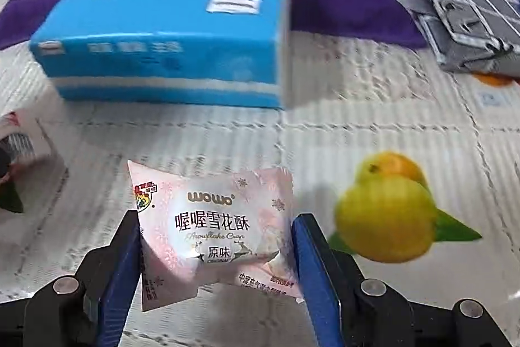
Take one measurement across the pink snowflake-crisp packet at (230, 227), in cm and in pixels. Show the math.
Actual span: about 4.9 cm
Endpoints: (142, 235), (291, 222)
Span in pixels = sqrt((291 - 142)^2 + (235 - 222)^2) = 150 px
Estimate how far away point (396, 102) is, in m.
0.189
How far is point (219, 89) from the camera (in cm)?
19.1
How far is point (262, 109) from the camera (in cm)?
20.0
